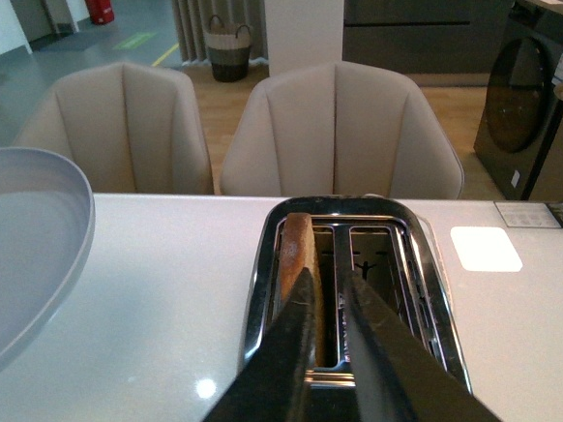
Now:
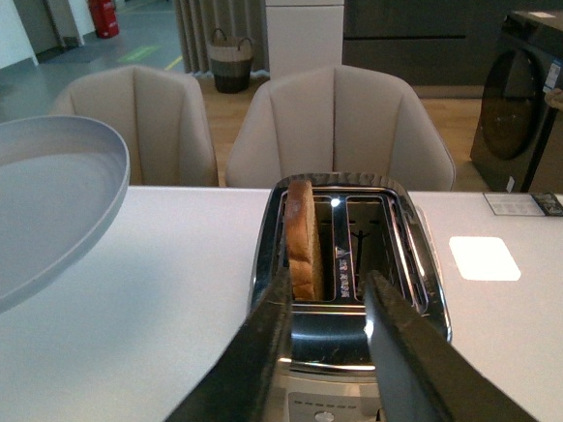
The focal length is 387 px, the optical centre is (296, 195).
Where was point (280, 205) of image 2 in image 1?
[275, 238]
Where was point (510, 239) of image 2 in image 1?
[523, 250]
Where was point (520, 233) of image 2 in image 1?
[534, 247]
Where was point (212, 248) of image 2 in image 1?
[205, 265]
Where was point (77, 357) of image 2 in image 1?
[59, 395]
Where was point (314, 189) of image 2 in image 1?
[315, 218]
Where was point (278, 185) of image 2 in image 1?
[273, 211]
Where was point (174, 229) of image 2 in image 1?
[165, 244]
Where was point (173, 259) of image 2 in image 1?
[164, 279]
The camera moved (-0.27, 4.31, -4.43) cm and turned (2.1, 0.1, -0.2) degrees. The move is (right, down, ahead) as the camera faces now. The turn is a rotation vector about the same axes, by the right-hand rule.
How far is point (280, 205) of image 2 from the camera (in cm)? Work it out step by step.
In image 1: (275, 238)
Lens distortion: small
Without the rotation = (275, 238) rotated by (-2.1, -0.1, 0.2) degrees = (274, 252)
Disparity in y = 252 - 205 = 47 px
Pixels from centre = 252 - 195 = 57 px
Depth = (focal length × move down - pixels from centre × move ahead) / disparity = (387 × 4.31 - 57 × (-4.43)) / 47 = (1667.97 - (-252.51)) / 47 = 1920.48 / 47 = 40.9 cm
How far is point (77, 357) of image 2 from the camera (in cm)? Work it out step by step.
In image 1: (59, 395)
Lens distortion: small
Without the rotation = (59, 395) rotated by (-2.1, -0.1, 0.2) degrees = (53, 413)
Disparity in y = 413 - 357 = 56 px
Pixels from centre = 413 - 195 = 218 px
Depth = (focal length × move down - pixels from centre × move ahead) / disparity = (387 × 4.31 - 218 × (-4.43)) / 56 = (1667.97 - (-965.74)) / 56 = 2633.71 / 56 = 47.0 cm
